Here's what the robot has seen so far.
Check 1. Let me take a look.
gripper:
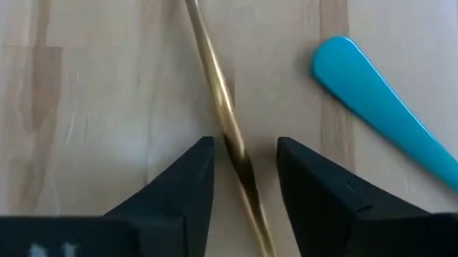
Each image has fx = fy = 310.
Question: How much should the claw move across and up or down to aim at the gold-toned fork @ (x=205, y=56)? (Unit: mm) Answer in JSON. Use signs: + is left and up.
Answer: {"left_mm": 16, "up_mm": 34}

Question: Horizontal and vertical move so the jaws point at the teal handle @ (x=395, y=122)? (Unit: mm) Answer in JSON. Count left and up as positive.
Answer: {"left_mm": -46, "up_mm": 15}

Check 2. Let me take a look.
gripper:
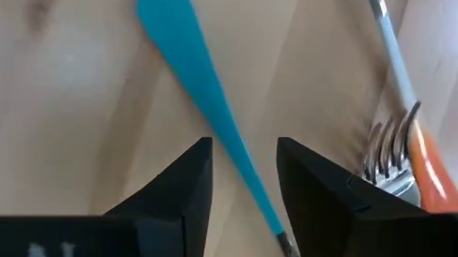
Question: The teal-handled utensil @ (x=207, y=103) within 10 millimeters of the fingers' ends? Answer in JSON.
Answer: {"result": false}

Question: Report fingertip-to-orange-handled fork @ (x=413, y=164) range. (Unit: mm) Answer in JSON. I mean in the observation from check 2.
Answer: {"result_mm": 87}

